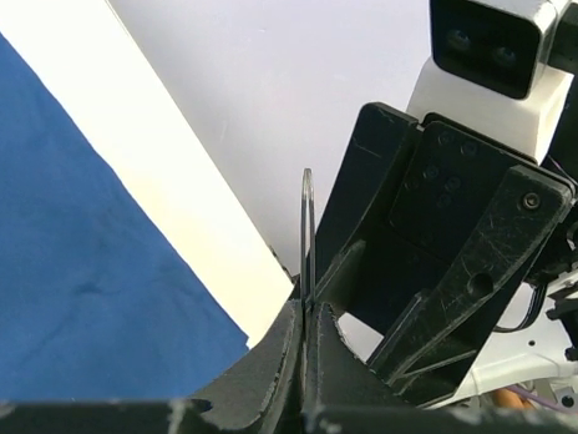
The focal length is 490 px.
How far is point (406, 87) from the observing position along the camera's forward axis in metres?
0.71

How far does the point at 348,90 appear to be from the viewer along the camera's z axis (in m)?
0.72

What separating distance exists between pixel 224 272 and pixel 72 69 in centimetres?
27.2

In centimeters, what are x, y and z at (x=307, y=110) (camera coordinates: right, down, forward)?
(2.8, -15.8, 74.5)

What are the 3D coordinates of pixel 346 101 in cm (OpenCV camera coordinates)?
(8.6, -16.8, 73.0)

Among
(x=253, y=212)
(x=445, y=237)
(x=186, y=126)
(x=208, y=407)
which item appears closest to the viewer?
(x=208, y=407)

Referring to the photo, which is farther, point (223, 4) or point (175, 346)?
point (223, 4)

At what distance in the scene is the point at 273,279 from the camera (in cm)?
72.5

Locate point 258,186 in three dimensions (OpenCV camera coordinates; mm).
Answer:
(-48, -48, 809)

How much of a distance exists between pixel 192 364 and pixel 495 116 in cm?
37.8

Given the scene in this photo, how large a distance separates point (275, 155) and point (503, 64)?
617mm

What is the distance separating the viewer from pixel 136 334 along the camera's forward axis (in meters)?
0.42

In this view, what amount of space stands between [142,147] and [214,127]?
0.727 ft

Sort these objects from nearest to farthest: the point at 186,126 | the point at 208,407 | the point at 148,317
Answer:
the point at 208,407, the point at 148,317, the point at 186,126

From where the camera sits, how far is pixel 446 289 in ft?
0.59

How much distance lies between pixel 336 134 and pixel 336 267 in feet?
1.90

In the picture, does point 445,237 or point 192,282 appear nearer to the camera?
point 445,237

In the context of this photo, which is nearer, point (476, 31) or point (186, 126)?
point (476, 31)

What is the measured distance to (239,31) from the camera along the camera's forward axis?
2.335ft

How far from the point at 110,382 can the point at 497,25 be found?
1.168 ft

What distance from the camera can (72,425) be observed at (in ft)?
0.11

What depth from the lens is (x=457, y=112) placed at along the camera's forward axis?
0.20 m

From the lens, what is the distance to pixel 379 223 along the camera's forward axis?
0.21 m
